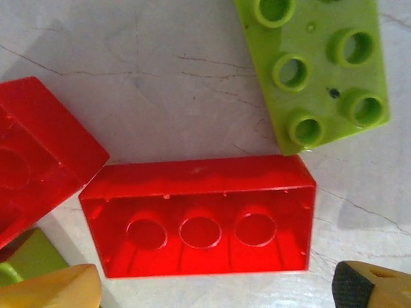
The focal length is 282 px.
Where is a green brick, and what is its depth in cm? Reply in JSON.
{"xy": [312, 68], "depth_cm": 7.1}
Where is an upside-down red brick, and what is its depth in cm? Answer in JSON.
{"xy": [201, 218], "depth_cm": 8.1}
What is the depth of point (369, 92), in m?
0.072
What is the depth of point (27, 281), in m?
0.077
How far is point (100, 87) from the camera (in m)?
0.085
